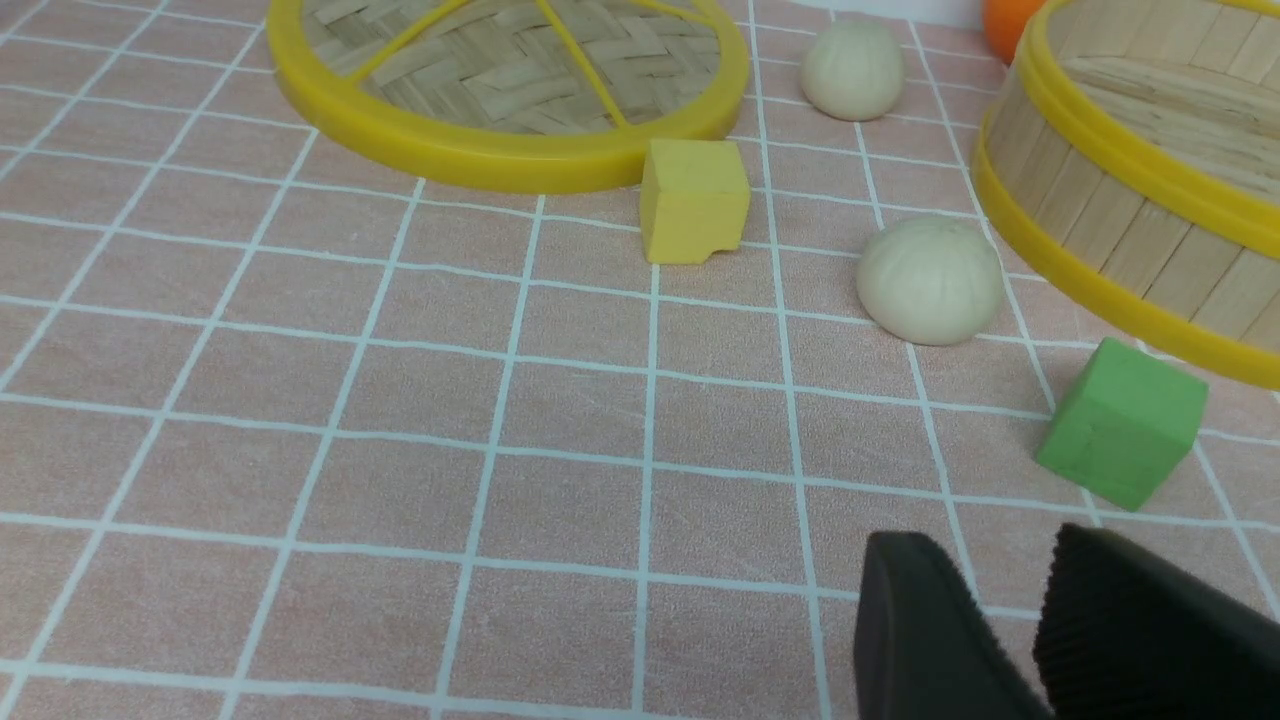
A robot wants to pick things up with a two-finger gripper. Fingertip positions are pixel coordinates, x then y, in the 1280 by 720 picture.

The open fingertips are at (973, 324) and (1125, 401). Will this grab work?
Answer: No

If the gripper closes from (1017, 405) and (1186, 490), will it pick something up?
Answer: Yes

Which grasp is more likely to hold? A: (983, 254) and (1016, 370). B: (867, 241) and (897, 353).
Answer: B

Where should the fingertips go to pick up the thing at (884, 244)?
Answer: [[830, 260], [1017, 338]]

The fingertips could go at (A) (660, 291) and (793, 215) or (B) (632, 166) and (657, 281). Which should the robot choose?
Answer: B

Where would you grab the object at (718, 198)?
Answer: [[614, 219], [755, 222]]

